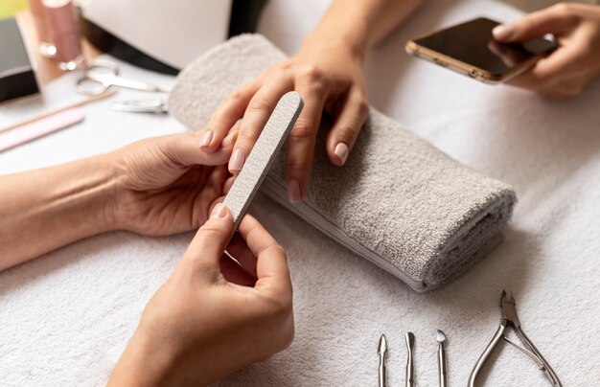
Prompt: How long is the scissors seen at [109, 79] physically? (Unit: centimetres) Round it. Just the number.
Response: 10

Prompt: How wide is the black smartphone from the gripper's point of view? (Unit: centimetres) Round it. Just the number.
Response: 6

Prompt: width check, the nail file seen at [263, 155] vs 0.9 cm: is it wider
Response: yes

